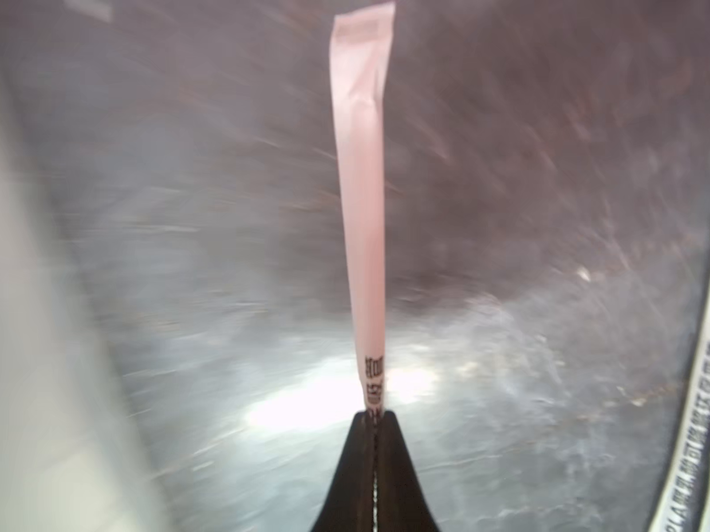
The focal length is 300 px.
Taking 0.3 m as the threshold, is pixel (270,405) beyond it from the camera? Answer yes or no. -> no
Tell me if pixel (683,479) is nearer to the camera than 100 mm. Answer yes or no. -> no
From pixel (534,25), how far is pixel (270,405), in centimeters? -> My estimate is 19.4 cm.
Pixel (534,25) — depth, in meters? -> 0.113 m or so.
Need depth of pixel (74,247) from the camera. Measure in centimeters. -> The depth is 14.8 cm.
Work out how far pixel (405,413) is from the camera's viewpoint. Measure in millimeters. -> 144 mm, roughly.
